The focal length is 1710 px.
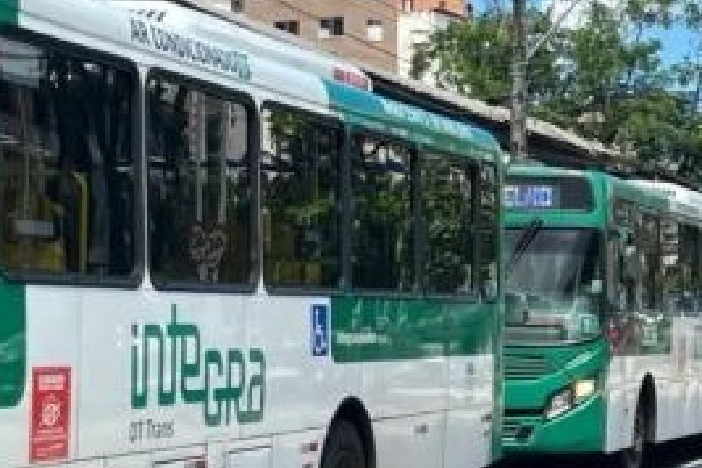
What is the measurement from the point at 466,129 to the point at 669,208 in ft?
24.2

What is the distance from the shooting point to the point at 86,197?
775 centimetres

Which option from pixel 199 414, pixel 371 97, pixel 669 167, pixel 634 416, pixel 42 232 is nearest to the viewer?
pixel 42 232

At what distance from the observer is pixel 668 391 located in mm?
19789

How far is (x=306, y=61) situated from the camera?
425 inches

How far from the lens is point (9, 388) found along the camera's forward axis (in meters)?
7.04

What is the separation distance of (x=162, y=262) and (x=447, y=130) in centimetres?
468

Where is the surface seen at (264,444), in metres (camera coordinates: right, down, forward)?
(-0.48, 1.18, 9.60)

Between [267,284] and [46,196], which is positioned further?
[267,284]

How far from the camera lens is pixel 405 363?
11743 millimetres

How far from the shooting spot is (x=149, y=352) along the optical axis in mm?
8233

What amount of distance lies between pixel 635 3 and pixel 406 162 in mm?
48669

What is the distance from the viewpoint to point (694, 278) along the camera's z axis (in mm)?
21312

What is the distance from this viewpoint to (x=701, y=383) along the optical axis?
21606 mm

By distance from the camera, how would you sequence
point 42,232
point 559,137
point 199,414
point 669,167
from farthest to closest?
point 669,167 > point 559,137 > point 199,414 > point 42,232

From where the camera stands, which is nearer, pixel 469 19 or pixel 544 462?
pixel 544 462

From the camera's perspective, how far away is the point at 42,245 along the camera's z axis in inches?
290

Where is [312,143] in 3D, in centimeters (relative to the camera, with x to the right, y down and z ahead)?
(-23, -54, 1033)

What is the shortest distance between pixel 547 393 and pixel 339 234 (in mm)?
6471

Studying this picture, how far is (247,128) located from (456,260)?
3680mm

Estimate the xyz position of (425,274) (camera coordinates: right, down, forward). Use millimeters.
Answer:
(523, 284, 12146)

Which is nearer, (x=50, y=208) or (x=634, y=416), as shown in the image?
(x=50, y=208)

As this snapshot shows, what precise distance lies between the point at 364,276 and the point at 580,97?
48205 mm
